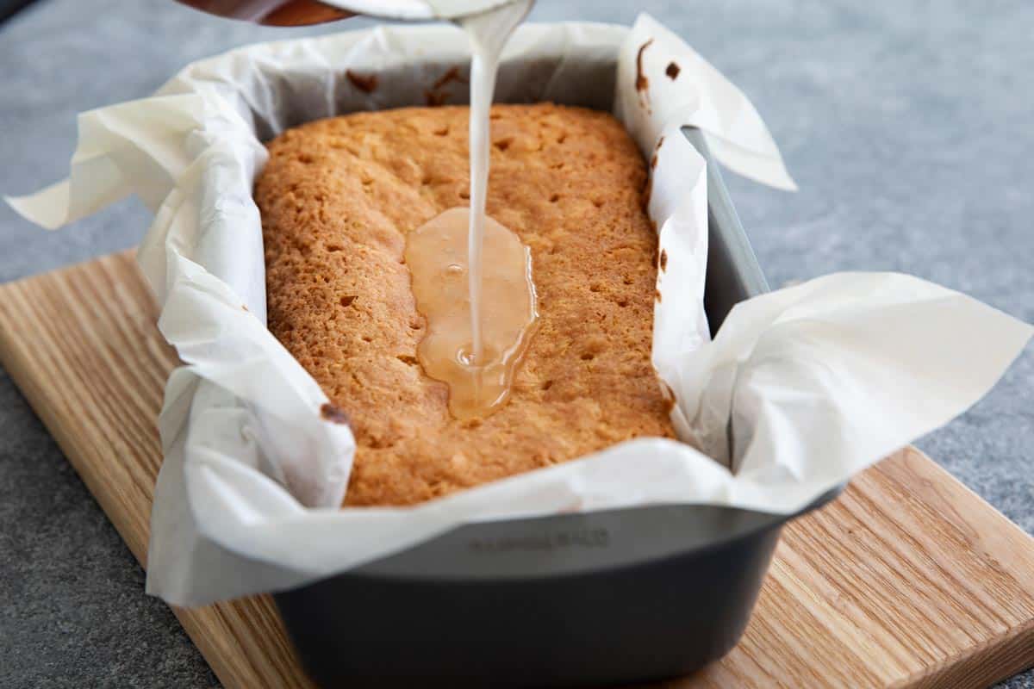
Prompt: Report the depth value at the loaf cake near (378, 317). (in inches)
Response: About 20.0 in

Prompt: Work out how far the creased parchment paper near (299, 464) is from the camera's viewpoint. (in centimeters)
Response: About 45.4 cm

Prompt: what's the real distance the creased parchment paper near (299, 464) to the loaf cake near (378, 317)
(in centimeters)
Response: About 6.8 cm

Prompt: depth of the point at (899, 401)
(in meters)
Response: About 0.445 m

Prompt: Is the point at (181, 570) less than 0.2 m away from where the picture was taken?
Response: No

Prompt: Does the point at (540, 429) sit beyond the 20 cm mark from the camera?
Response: Yes

